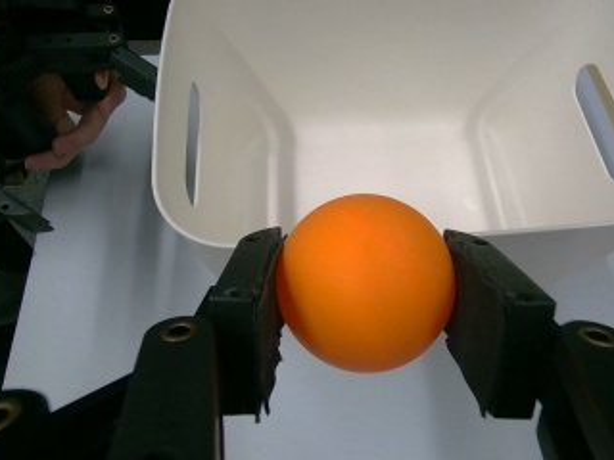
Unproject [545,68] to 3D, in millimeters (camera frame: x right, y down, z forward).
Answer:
(174, -118, 297)

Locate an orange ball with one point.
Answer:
[365, 282]

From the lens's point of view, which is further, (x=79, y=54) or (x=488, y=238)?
(x=79, y=54)

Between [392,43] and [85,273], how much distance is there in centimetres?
28.6

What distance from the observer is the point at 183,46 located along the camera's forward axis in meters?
0.237

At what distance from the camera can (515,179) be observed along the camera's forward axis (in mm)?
336

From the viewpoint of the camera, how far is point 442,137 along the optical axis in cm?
36.5

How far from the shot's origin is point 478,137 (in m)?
0.361

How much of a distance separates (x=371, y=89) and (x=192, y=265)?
0.655 ft

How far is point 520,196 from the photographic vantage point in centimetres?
32.9

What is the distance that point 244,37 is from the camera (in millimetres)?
283

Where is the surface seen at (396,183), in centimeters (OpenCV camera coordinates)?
(7.5, -3.9, 34.7)

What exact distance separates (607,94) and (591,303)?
20.6 centimetres

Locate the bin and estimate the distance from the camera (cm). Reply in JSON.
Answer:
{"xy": [413, 115], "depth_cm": 36.2}

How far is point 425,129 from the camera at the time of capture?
1.202 ft

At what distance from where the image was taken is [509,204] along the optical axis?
1.090 ft

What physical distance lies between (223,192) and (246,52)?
0.327 ft

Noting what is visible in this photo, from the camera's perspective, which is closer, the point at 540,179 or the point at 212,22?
the point at 212,22

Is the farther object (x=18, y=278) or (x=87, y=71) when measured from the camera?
(x=18, y=278)
